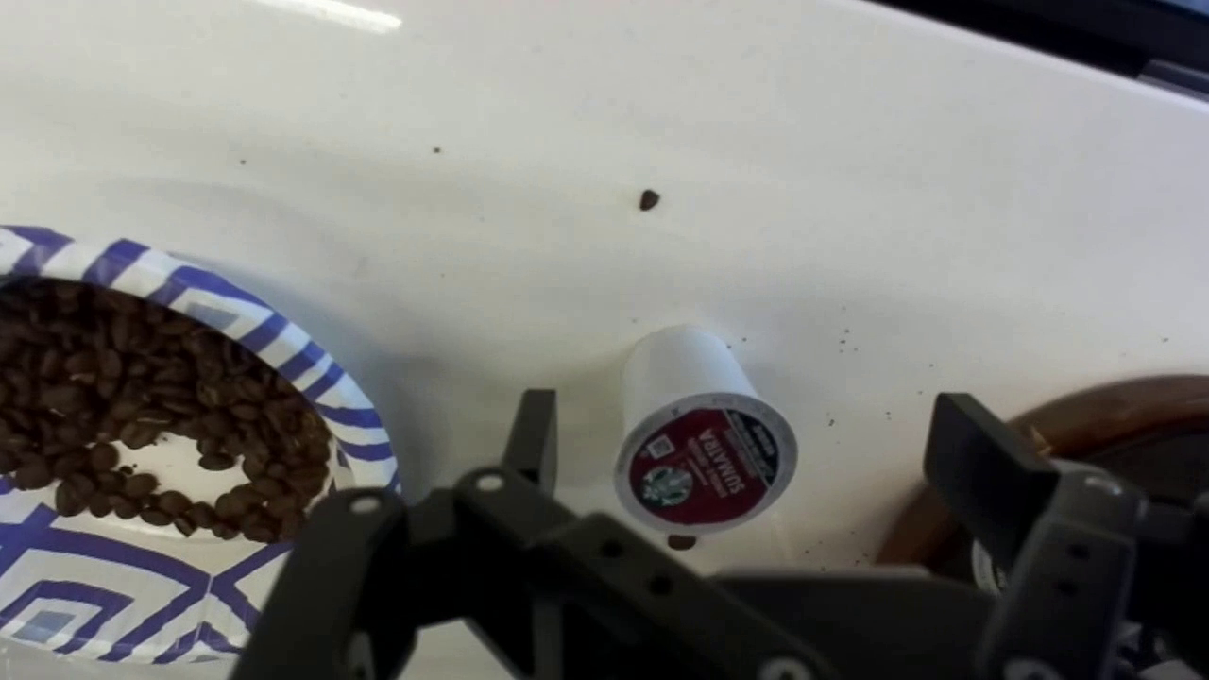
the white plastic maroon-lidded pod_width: 4.5 centimetres
